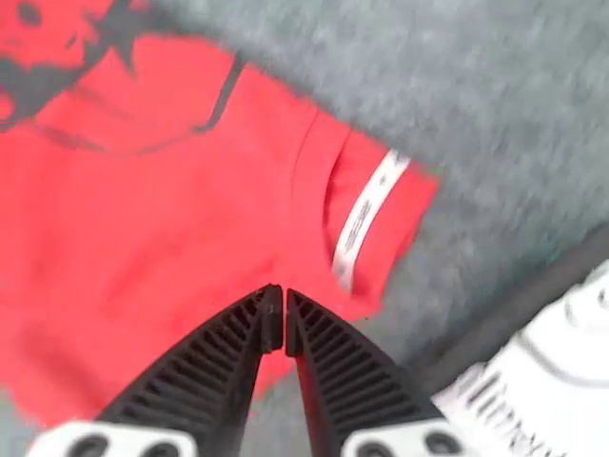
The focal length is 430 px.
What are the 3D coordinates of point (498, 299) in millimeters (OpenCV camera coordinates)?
(96, 37, 225)

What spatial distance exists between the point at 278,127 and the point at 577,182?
148 mm

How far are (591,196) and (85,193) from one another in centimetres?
24.0

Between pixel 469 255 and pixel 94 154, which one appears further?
pixel 469 255

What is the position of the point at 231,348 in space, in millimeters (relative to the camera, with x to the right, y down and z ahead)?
(-20, 29, 103)

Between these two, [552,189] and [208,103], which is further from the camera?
[552,189]

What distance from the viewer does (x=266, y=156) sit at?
0.621 feet

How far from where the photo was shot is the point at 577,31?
19.2 centimetres

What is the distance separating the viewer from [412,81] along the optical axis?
19.3 centimetres

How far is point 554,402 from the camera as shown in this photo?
19.0 cm

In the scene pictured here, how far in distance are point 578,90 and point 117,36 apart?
20.6cm

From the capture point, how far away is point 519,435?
0.192m

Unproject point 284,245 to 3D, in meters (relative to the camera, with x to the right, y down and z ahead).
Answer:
(-0.014, 0.007, 0.199)

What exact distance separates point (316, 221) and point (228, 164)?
4.7cm

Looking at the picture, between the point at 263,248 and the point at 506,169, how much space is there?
0.122 meters

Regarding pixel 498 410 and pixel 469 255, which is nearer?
pixel 498 410

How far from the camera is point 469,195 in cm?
20.9

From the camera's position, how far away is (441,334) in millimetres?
228

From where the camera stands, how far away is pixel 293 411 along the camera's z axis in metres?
0.237

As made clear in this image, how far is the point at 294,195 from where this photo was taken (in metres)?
0.192

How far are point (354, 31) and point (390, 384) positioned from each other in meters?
0.152
